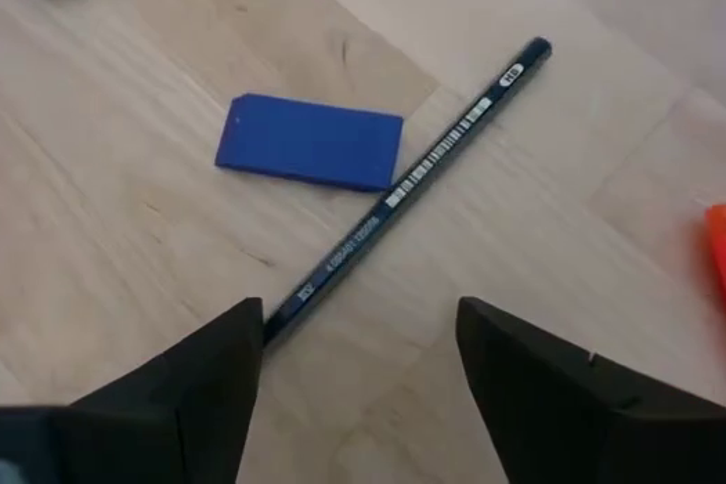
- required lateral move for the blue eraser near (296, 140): left
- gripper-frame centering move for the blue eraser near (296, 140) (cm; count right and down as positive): (-2, -4)
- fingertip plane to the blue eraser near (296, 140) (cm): 3
